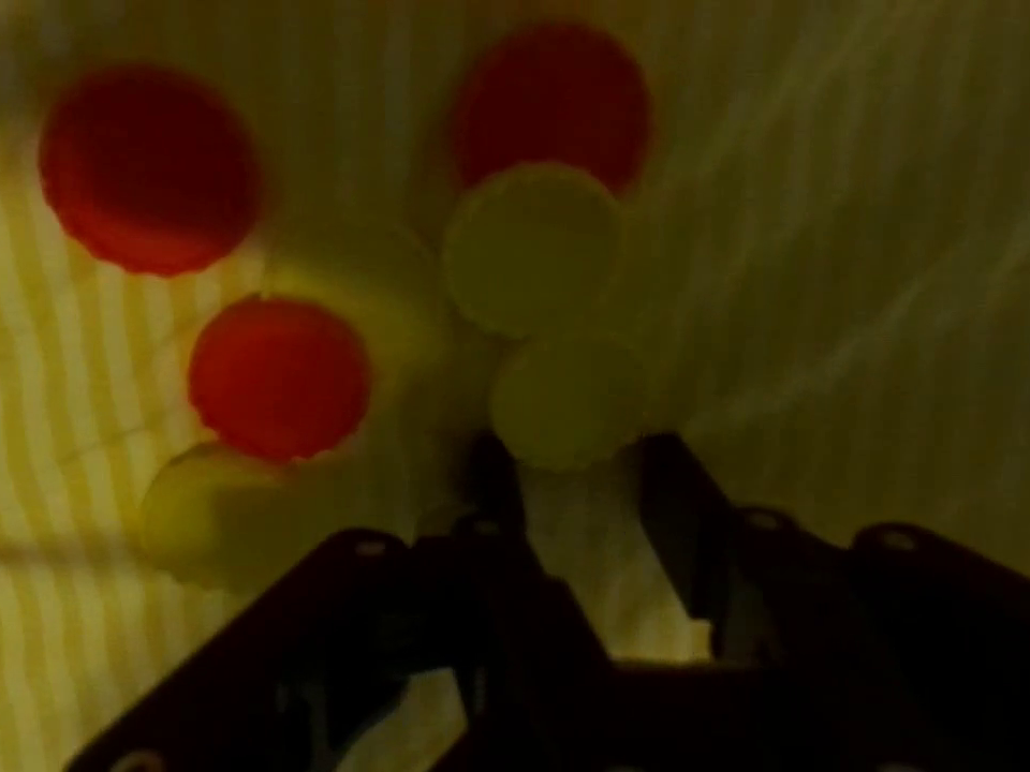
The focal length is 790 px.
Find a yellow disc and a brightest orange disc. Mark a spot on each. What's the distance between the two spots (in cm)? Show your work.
Yellow disc: pixel (567, 398), depth: about 14.2 cm
Brightest orange disc: pixel (280, 377), depth: about 13.3 cm
Gap in the image plane: about 5.0 cm
Depth gap = 14.2 - 13.3 = 0.9 cm
Distance = sqrt(gap in the image plane^2 + depth gap^2) = sqrt(5.0^2 + 0.9^2) = 5.1 cm
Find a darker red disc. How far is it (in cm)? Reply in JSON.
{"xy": [148, 169], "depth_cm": 11.7}
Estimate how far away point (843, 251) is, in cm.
14.0
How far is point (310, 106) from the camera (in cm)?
12.0
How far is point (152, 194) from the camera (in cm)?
11.8
